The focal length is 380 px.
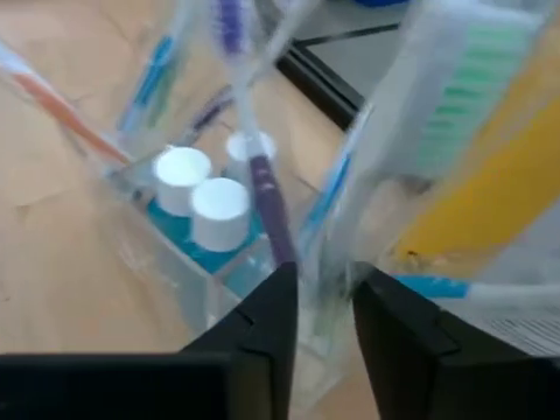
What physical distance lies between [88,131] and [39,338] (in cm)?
10.9

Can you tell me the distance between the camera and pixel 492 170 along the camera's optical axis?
0.386ft

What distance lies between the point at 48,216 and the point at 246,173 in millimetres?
160

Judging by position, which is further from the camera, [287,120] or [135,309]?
[287,120]

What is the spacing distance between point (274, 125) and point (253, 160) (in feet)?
0.620

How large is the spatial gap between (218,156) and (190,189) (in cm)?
15.0

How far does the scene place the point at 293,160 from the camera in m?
0.306

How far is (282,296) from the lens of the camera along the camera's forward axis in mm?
79

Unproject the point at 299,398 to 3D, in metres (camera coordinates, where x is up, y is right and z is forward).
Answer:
(-0.098, 0.010, 0.194)

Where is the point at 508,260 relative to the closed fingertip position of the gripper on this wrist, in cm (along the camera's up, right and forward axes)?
(0.3, 6.1, 1.0)

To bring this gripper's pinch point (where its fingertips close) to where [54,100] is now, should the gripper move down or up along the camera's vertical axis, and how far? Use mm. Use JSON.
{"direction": "up", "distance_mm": 68}

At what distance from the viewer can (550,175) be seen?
0.103 meters

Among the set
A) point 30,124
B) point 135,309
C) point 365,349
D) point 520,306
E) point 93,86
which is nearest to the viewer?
point 365,349

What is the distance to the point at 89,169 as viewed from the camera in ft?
0.882

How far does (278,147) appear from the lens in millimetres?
312

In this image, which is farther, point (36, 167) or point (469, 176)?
point (36, 167)

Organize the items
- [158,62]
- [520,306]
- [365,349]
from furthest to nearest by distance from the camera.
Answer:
[158,62], [520,306], [365,349]

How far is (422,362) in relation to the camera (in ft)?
0.202

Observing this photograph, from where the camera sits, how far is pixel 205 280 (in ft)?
0.491

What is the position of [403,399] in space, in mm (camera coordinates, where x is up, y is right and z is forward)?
(-36, 23, 70)

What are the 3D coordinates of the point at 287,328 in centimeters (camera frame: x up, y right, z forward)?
(-2.3, 0.2, 7.3)

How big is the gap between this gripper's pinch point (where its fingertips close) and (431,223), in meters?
0.059

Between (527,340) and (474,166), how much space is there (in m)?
0.064

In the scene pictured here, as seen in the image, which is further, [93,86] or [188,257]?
[93,86]

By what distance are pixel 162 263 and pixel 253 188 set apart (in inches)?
4.31

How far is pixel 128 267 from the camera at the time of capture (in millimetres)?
226

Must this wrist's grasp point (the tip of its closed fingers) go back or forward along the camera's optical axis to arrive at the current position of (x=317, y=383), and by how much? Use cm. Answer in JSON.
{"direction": "forward", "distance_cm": 9.1}
